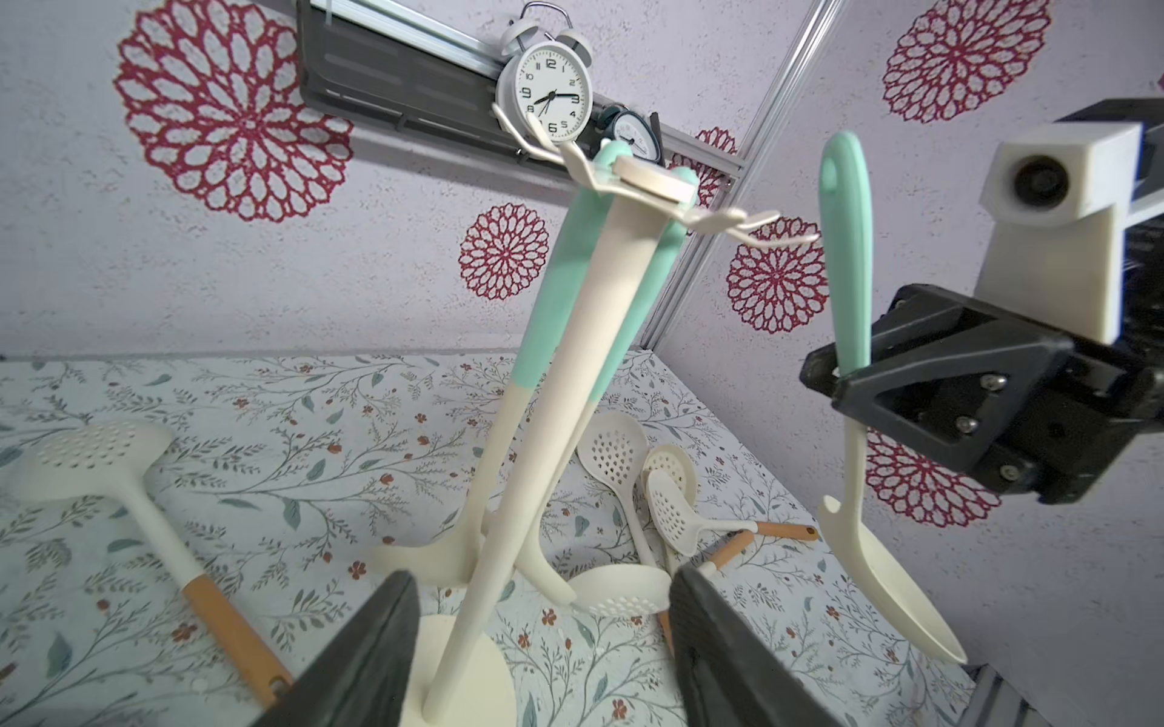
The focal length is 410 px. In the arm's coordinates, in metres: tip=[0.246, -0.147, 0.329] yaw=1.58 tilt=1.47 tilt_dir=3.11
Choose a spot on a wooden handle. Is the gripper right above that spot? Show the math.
Wooden handle: at (264, 675)
Spot straight below the gripper: below the image
Error right in the image ≈ -0.117 m
Error up in the image ≈ 0.079 m
Image right, in the arm's axes = (cos(yaw), sin(yaw)) = (cos(1.58), sin(1.58)) = (-0.009, 1.000)
Image up, in the arm's axes = (-sin(yaw), cos(yaw)) = (-1.000, -0.009)
Move = error right · image right + error up · image up = -0.117 · (-0.009, 1.000) + 0.079 · (-1.000, -0.009) = (-0.078, -0.118) m
New position = tip + move = (0.246, -0.147) + (-0.078, -0.118) = (0.168, -0.265) m
Length of the move = √((-0.078)² + (-0.118)²) = 0.141 m
Lined up (within 0.02 m)? 0.141 ≥ 0.02, so no
